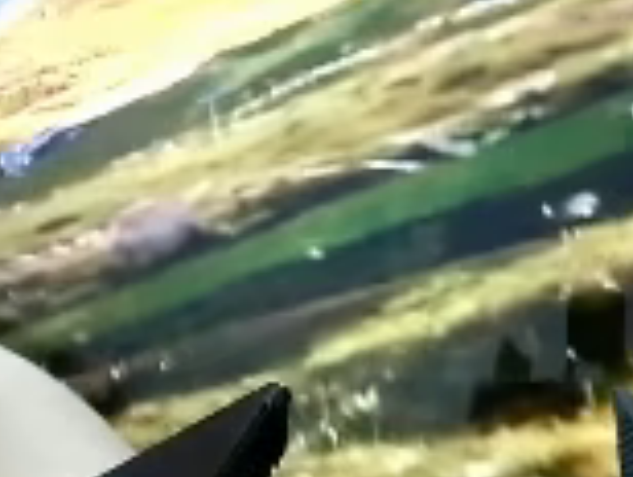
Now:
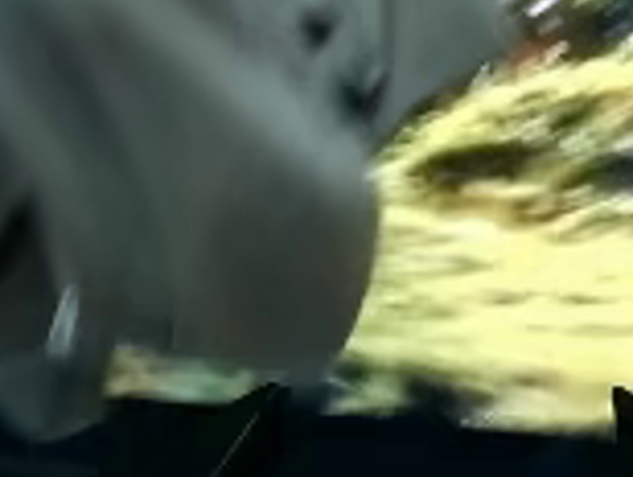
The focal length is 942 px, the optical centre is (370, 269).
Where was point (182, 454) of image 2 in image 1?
on the gripper
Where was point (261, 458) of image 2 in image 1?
on the gripper
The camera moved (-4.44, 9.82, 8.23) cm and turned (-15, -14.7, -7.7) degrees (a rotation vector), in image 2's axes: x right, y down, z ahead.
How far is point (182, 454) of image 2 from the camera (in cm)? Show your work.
Same point in image 1: it moves with the camera, so can't triangulate
Depth ≈ 13.1 cm
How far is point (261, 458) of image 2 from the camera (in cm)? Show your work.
Same point in image 1: it moves with the camera, so can't triangulate
Depth ≈ 15.0 cm
